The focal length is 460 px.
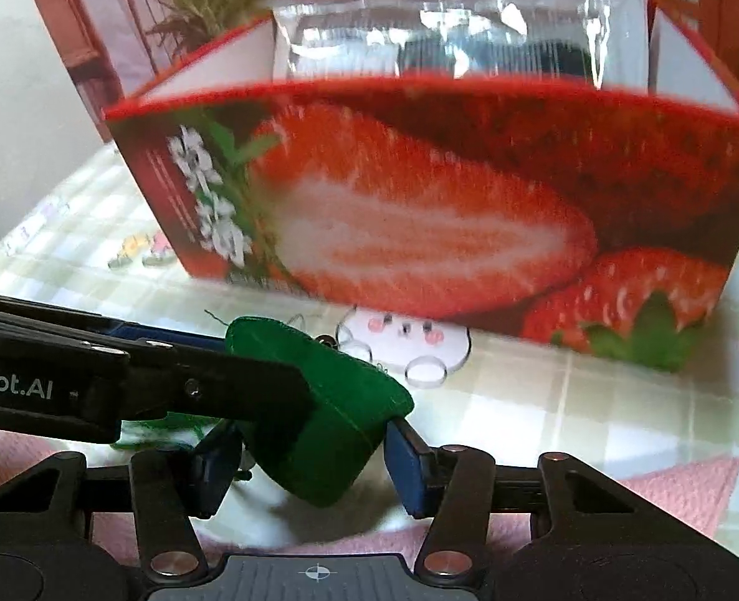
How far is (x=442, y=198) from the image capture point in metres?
0.178

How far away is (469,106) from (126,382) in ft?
0.432

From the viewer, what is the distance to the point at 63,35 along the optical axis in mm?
699

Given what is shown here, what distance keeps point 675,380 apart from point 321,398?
0.173 metres

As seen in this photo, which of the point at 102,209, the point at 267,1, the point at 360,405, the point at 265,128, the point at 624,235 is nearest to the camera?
the point at 360,405

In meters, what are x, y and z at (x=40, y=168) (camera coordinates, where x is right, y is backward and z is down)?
(-0.833, -0.937, -0.354)

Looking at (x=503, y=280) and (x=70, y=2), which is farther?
(x=70, y=2)

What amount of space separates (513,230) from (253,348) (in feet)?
0.352

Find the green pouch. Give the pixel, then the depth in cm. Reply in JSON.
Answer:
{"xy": [340, 430], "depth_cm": 12.5}

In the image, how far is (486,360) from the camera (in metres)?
0.218

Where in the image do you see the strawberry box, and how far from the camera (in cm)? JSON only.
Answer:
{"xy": [458, 205], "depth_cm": 17.7}

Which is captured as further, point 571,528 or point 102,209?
point 102,209

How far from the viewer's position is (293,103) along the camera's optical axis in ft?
0.558

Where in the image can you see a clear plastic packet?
(458,44)

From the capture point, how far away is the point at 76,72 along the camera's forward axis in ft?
2.540

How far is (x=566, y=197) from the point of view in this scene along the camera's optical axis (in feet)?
0.505

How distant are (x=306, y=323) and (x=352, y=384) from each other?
13.0cm

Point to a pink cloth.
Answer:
[675,486]

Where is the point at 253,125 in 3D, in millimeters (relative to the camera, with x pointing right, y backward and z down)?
(-48, -185, -76)

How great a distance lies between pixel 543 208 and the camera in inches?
6.36

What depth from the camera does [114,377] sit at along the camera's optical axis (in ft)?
0.269
